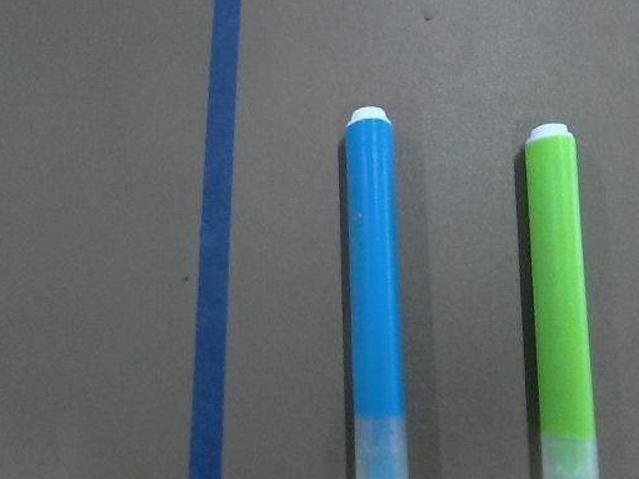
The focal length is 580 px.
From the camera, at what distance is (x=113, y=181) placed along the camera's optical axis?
197mm

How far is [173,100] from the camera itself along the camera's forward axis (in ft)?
0.67

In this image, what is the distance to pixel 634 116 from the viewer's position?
20.3cm

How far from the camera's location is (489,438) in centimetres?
18.1

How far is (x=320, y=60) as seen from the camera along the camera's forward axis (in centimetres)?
20.7

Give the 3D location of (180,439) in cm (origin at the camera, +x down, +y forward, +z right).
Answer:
(6.2, 18.0, -4.3)

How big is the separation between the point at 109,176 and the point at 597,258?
0.17 m

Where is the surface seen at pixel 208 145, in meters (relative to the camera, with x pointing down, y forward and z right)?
(-0.033, 0.200, -0.039)

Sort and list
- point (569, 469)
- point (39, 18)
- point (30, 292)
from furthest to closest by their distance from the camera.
point (39, 18) > point (30, 292) > point (569, 469)

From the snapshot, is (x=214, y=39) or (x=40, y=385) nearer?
(x=40, y=385)

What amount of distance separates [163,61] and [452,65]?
105mm

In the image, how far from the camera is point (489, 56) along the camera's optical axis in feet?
0.68

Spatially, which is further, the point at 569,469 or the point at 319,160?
the point at 319,160

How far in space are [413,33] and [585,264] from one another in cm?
10.1

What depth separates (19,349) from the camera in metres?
0.19

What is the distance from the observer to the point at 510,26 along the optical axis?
21.0 centimetres

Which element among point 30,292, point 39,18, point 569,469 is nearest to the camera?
point 569,469

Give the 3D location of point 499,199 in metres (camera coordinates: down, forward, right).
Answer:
(-0.014, 0.197, 0.061)

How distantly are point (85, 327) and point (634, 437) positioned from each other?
0.579 feet

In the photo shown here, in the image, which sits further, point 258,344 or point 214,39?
point 214,39

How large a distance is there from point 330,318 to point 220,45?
106 mm

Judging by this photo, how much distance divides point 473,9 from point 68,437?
0.663 feet

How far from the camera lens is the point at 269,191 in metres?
0.20
